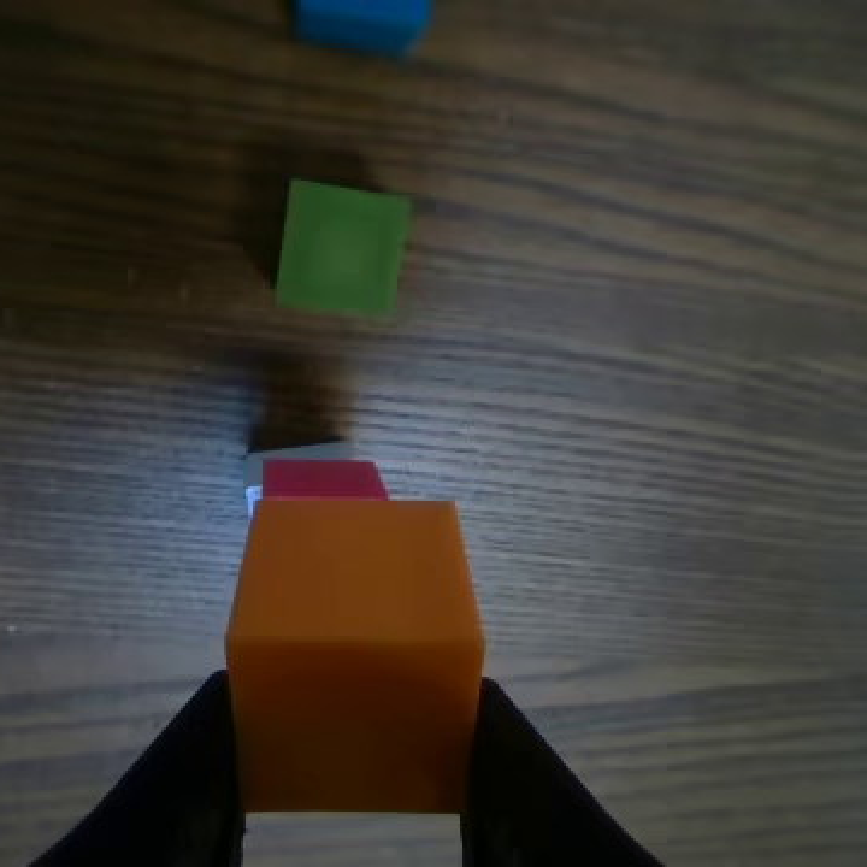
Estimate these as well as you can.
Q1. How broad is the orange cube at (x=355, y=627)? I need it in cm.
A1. 2.6

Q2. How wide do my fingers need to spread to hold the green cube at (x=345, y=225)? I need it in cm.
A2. 2.5

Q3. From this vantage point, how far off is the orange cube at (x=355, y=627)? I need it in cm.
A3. 8.0

